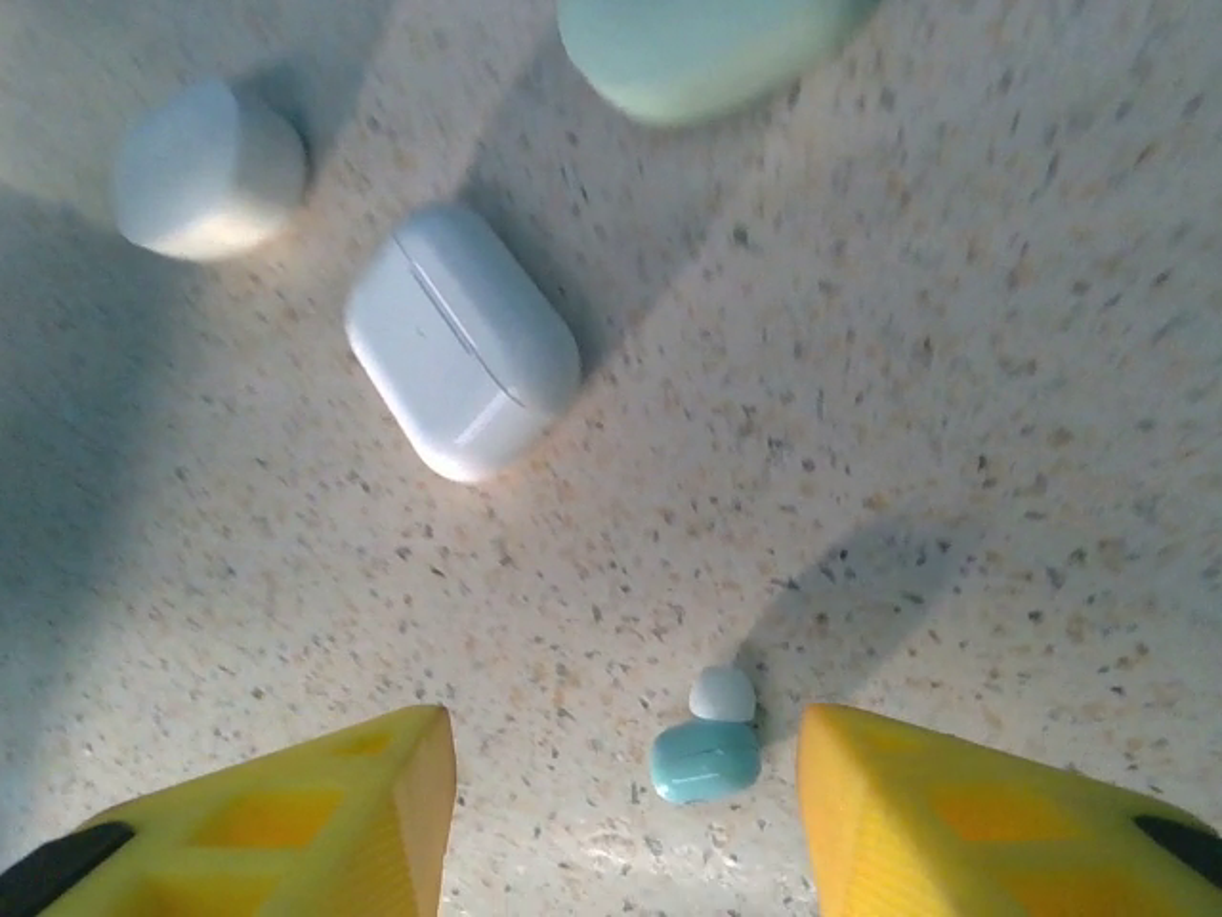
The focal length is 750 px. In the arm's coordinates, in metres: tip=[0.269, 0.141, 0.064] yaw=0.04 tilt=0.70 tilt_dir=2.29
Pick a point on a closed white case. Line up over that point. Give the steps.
Closed white case: pixel (463, 342)
Where the gripper would land: (763, 663)
Gap right in the image ≈ -0.053 m
Gap up in the image ≈ 0.064 m
Image right, in the arm's axes = (cos(yaw), sin(yaw)) = (cos(0.04), sin(0.04)) = (0.999, 0.040)
Image up, in the arm's axes = (-sin(yaw), cos(yaw)) = (-0.040, 0.999)
Move = gap right × image right + gap up × image up = -0.053 × (0.999, 0.040) + 0.064 × (-0.040, 0.999) = (-0.056, 0.062) m
Goal = tip + move = (0.269, 0.141) + (-0.056, 0.062) = (0.213, 0.203) m
Distance to move = √((-0.056)² + 0.062²) = 0.084 m
Lined up before the move (within 0.02 m)? 0.084 ≥ 0.02, so no
